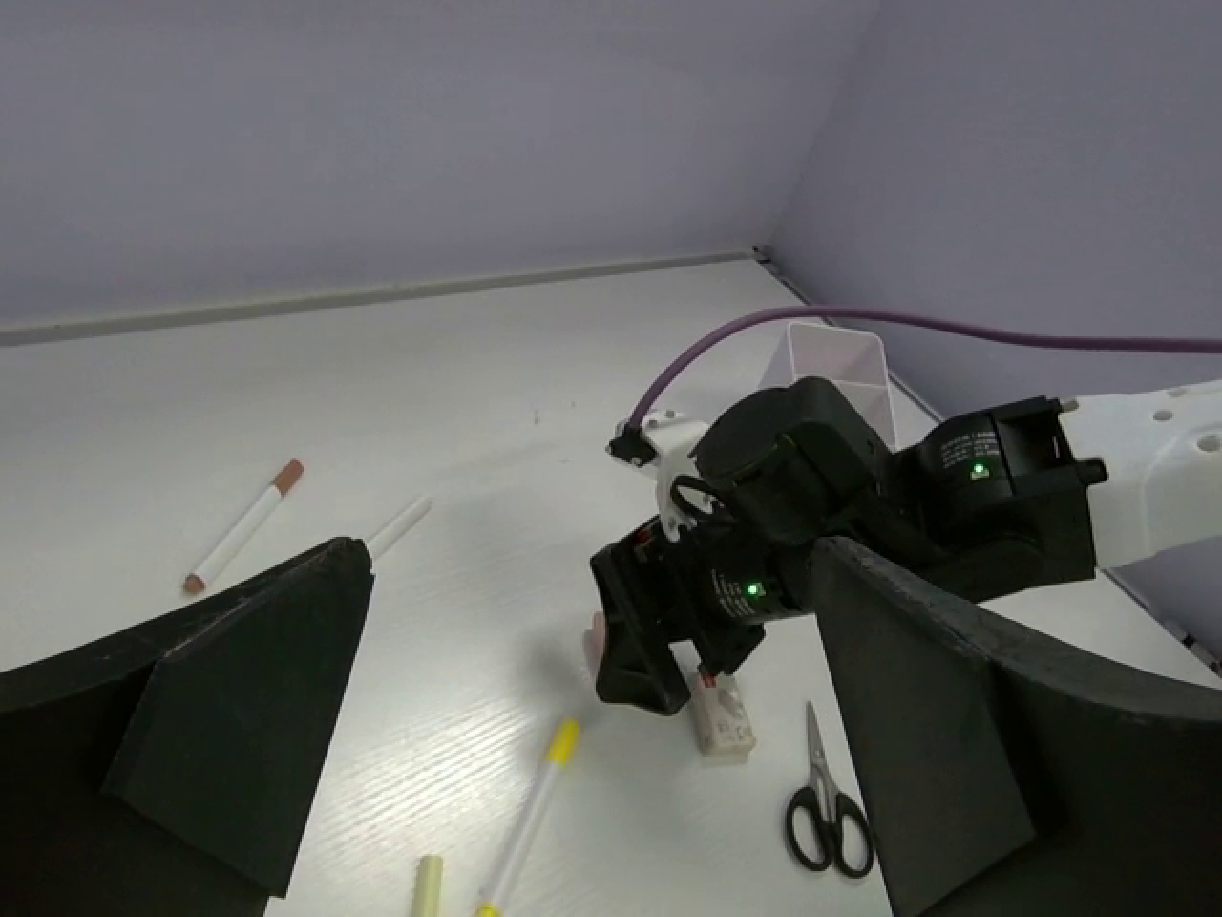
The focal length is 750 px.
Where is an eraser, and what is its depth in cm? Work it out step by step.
Pixel: (722, 725)
Endpoints: (696, 720), (744, 712)
Span in the image = √((744 − 696)² + (720 − 712)²) = 49 px
True span ≈ 3.4 cm
Distance = focal length × true span / span in the image = 750 × 3.4 / 49 = 52.0 cm
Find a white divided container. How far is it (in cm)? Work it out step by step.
Pixel: (812, 348)
Endpoints: (779, 343), (888, 393)
Span in the image = √((888 − 779)² + (393 − 343)²) = 120 px
True span ≈ 10.6 cm
Distance = focal length × true span / span in the image = 750 × 10.6 / 120 = 66.2 cm
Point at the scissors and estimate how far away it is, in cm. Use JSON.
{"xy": [821, 797], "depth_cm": 48.9}
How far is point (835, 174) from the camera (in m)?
0.95
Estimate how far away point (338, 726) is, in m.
0.43
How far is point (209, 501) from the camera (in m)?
0.51
